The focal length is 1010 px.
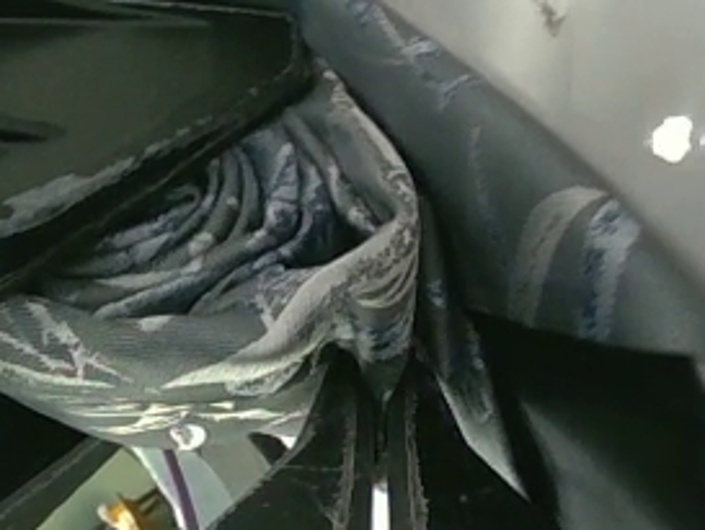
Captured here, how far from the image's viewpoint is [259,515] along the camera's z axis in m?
0.090

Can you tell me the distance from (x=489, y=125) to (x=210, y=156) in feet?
0.134

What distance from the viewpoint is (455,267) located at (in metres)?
0.121

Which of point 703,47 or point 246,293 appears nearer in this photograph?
point 703,47

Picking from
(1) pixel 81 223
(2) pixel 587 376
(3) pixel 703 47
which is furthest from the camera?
(1) pixel 81 223

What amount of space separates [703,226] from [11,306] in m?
0.085

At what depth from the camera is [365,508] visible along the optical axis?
0.091m

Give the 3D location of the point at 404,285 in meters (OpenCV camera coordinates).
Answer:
(0.006, 0.002, 0.117)

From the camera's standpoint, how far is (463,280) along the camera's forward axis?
0.121 metres

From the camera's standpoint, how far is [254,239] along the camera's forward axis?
126mm

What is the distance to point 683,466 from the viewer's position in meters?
0.095

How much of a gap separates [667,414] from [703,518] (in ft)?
0.034

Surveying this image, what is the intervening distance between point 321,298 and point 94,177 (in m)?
0.031

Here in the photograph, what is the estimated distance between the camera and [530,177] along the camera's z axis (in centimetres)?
10.4

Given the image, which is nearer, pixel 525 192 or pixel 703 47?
pixel 703 47

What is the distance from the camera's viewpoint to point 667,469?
3.81 inches

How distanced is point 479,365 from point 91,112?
56mm

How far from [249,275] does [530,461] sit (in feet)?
0.134

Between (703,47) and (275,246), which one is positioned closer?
(703,47)

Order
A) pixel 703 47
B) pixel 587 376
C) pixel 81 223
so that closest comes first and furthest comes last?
pixel 703 47
pixel 587 376
pixel 81 223

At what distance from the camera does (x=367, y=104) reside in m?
0.125

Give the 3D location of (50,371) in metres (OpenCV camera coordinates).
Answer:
(-0.038, 0.013, 0.128)

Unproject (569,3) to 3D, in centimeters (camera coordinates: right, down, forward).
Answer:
(2.0, -2.4, 9.1)
